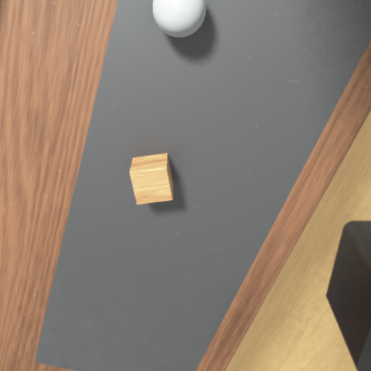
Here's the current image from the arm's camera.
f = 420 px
the ball at column 179, row 7 depth (from camera)	30cm.
camera range to the surface at column 30, row 262	45cm.
Euclidean distance the ball at column 179, row 7 to the surface at column 245, row 136	13cm.
spatial distance the cube at column 152, row 179 to the surface at column 30, row 262	18cm.
camera-nearest of the surface at column 38, row 226 and the surface at column 30, row 368	The surface at column 38, row 226.
camera depth of the cube at column 152, row 179	37cm.
farther from camera (the surface at column 245, row 136 vs the surface at column 162, row 0)	The surface at column 245, row 136.
